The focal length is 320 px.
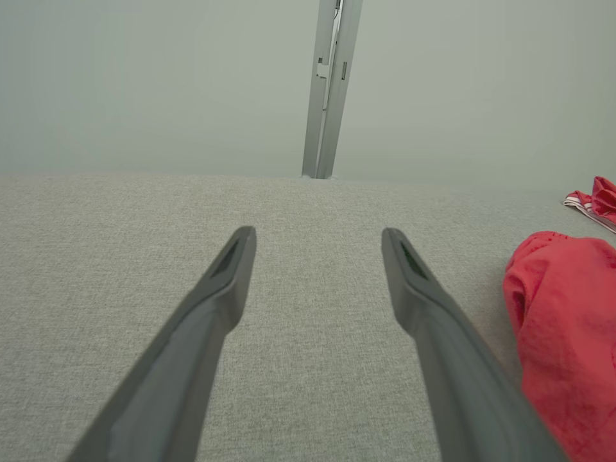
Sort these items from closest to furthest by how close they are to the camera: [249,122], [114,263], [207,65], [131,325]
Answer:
[131,325]
[114,263]
[207,65]
[249,122]

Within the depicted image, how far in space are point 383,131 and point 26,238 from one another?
2.218 feet

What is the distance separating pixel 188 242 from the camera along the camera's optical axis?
0.29 m

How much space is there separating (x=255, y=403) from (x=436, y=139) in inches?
29.43

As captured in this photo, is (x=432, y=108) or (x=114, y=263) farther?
(x=432, y=108)

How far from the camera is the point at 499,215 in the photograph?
0.42 meters

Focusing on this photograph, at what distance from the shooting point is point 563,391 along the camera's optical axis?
0.565 ft

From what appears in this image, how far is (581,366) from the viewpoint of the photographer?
167mm

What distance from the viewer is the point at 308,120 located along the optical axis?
0.69 meters

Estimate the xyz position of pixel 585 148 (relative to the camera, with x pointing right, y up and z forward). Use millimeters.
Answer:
(769, 228, 835)

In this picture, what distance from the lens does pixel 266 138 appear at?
704mm

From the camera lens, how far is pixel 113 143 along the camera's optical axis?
66.1 centimetres

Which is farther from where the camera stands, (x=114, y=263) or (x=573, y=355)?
(x=114, y=263)

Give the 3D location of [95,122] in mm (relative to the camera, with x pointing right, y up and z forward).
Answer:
(-444, 227, 632)

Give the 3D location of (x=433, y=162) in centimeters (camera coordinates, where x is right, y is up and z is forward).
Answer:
(32.2, 17.8, 79.5)

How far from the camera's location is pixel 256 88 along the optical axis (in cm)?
63.8

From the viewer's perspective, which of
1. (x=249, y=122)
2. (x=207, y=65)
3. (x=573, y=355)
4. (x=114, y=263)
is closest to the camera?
(x=573, y=355)

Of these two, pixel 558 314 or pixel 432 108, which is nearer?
pixel 558 314

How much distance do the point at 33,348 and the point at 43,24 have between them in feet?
2.08

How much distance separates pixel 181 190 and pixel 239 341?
0.776 ft

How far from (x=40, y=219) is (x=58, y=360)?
0.601 ft

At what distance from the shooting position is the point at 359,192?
0.43 m

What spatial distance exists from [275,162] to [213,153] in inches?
5.61
